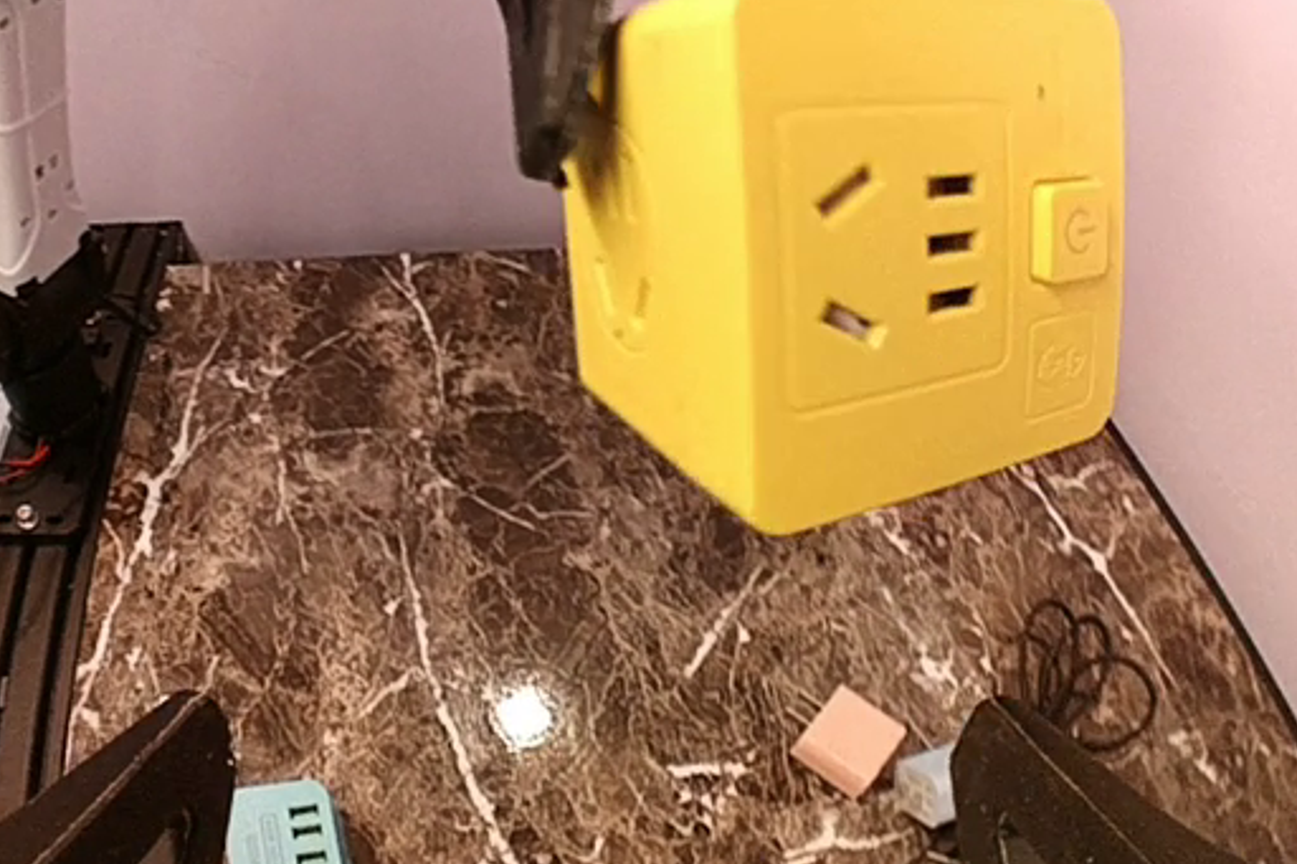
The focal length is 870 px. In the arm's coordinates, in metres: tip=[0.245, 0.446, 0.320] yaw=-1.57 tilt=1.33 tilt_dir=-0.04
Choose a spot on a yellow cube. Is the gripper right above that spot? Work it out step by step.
Yellow cube: pixel (847, 176)
Going straight down, the gripper lands: below the picture
Error right in the picture ≈ 0.019 m
Error up in the picture ≈ 0.035 m
Picture right, in the arm's axes = (cos(yaw), sin(yaw)) = (cos(-1.57), sin(-1.57)) = (0.001, -1.000)
Picture up, in the arm's axes = (-sin(yaw), cos(yaw)) = (1.000, 0.001)
Move = error right × picture right + error up × picture up = 0.019 × (0.001, -1.000) + 0.035 × (1.000, 0.001) = (0.035, -0.019) m
New position = tip + move = (0.245, 0.446) + (0.035, -0.019) = (0.280, 0.427) m
Distance to move = √(0.035² + (-0.019)²) = 0.040 m
Lined up (within 0.02 m)? 0.040 ≥ 0.02, so no
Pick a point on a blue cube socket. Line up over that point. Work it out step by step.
Blue cube socket: pixel (290, 844)
Going straight down, the gripper lands: below the picture
Error right in the picture ≈ -0.095 m
Error up in the picture ≈ 0.055 m
Picture right, in the arm's axes = (cos(yaw), sin(yaw)) = (cos(-1.57), sin(-1.57)) = (0.001, -1.000)
Picture up, in the arm's axes = (-sin(yaw), cos(yaw)) = (1.000, 0.001)
Move = error right × picture right + error up × picture up = -0.095 × (0.001, -1.000) + 0.055 × (1.000, 0.001) = (0.055, 0.095) m
New position = tip + move = (0.245, 0.446) + (0.055, 0.095) = (0.300, 0.541) m
Distance to move = √(0.055² + 0.095²) = 0.110 m
Already lined up (within 0.02 m)? 0.110 ≥ 0.02, so no
